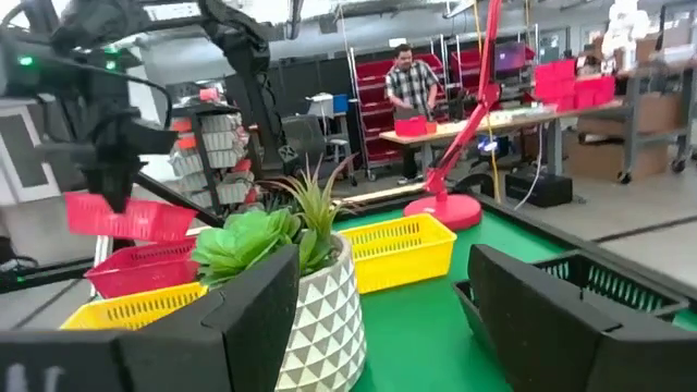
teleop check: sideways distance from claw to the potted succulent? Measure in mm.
32 mm left

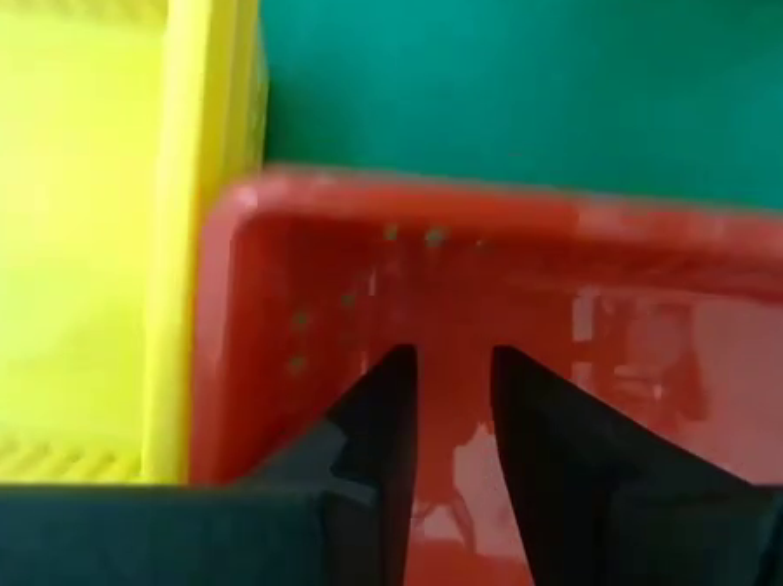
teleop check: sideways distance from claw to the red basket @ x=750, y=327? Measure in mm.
71 mm right

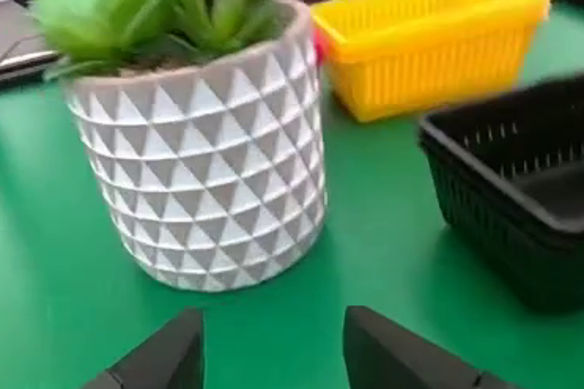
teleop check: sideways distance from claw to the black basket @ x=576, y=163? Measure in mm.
202 mm right

